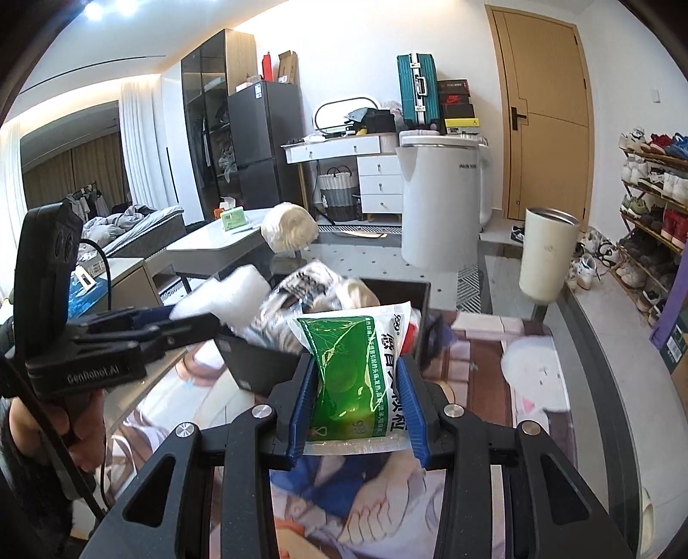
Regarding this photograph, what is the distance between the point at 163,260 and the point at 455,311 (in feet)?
6.527

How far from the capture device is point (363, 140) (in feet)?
5.808

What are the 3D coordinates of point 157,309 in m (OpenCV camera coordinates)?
(-0.169, 0.010, 0.176)

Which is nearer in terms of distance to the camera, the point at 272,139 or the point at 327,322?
the point at 327,322

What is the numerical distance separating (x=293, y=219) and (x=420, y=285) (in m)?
0.394

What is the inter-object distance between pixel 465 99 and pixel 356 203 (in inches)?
50.78

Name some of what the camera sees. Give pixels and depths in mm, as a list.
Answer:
- green packet [355,374]: 115 mm

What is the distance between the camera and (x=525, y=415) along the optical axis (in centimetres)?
18.6

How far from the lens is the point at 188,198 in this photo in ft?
8.834

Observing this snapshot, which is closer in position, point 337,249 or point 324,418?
point 324,418

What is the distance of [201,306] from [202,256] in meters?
1.065

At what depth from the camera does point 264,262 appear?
540mm

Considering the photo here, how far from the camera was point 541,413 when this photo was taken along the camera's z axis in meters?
0.183

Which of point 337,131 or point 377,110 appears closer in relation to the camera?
point 377,110

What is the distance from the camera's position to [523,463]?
53mm

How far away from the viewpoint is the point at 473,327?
0.300m

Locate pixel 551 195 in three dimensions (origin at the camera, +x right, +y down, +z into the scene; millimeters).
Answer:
(1787, -946, 1802)

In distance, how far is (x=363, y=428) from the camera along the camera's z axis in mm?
109
